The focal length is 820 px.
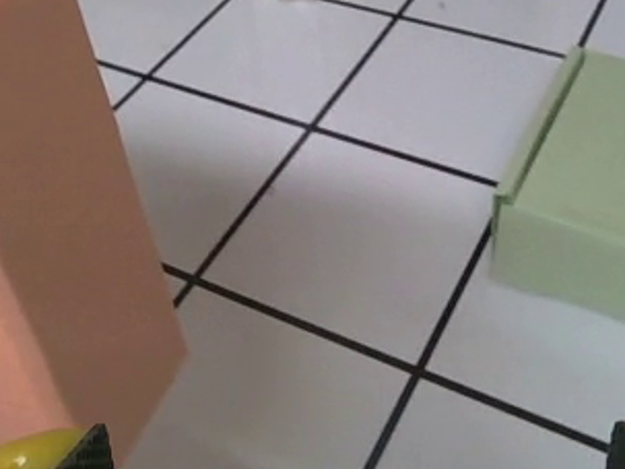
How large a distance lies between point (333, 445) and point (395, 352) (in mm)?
43

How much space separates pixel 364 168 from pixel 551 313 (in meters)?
0.108

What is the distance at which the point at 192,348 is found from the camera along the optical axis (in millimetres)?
317

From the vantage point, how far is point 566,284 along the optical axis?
30.6cm

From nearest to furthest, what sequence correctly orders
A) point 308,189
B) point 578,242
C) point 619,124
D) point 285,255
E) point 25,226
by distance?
1. point 25,226
2. point 578,242
3. point 619,124
4. point 285,255
5. point 308,189

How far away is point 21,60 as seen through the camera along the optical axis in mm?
142

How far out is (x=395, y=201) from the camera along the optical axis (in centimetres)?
35.6

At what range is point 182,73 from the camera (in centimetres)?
42.8

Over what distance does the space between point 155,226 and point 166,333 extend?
16.2 cm

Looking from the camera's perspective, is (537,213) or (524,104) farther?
(524,104)

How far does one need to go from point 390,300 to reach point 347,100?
12.3 centimetres

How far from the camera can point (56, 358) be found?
0.540 ft

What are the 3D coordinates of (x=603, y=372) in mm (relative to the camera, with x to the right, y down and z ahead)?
(105, 49, 293)

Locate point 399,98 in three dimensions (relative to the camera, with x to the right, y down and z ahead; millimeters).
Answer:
(43, -68, 401)

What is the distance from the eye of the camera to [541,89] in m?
0.395

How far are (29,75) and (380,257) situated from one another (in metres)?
0.211

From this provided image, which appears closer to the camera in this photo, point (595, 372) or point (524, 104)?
point (595, 372)

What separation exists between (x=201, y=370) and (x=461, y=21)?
243 millimetres

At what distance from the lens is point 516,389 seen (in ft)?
0.959

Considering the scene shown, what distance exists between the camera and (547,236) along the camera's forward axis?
0.964 feet

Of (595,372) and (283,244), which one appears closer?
(595,372)

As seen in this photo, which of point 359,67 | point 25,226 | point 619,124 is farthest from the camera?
point 359,67

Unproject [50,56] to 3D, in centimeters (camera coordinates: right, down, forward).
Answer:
(-4.8, -3.3, 14.9)
